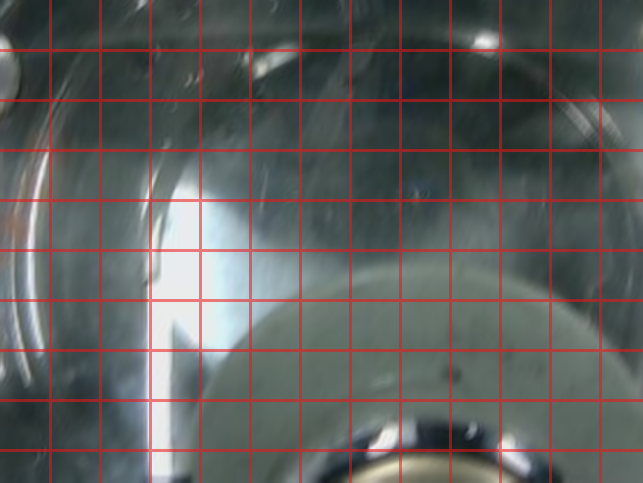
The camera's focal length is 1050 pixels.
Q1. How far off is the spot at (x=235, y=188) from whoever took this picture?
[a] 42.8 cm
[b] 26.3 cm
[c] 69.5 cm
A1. b

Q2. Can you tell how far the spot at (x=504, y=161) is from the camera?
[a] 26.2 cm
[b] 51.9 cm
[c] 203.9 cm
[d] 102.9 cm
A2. a

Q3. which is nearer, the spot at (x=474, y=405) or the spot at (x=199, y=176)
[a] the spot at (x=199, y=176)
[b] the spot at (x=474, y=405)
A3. b

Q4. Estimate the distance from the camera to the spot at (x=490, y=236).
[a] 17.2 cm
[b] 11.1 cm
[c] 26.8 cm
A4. c

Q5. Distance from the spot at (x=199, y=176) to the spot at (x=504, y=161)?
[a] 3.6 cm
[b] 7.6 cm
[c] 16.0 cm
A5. b

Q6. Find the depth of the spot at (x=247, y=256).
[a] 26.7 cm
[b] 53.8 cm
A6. a

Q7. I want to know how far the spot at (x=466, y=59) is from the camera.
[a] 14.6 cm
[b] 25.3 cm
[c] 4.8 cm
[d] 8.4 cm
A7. b

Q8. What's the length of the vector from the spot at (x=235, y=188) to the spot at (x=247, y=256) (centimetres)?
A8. 1.7 cm

